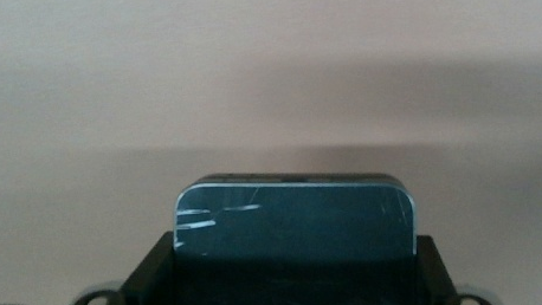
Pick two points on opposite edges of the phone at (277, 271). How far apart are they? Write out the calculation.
Real size ≈ 6.9 cm
Edge pixels: (176, 271), (413, 271)
Size in the image = 413 - 176 = 237 px
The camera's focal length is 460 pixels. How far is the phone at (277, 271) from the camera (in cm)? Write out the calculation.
Distance from the camera = focal length × real size / size in the image = 460 × 6.9 / 237 = 13.4 cm
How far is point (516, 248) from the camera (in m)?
0.249
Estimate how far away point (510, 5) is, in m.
0.229
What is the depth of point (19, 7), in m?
0.217
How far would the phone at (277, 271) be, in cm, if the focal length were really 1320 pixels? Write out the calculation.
Distance from the camera = focal length × real size / size in the image = 1320 × 6.9 / 237 = 38.4 cm
